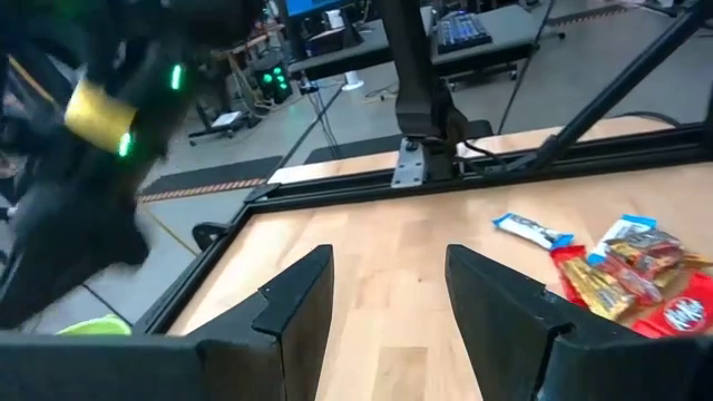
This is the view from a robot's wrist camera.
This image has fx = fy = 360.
Input: Please tell me if, in the camera image, the end effector must shift up or down to be aimed at the red candy bar at column 682, row 318.
Output: down
Input: Looking at the gripper, is the red candy bar at column 682, row 318 off to its left or its right?
Output: right
Input: Along the gripper's pointing direction, how far is the fingertip plane from the red candy bar at column 682, row 318? I need it in millimeters. Leave out the unit.
Output: 160
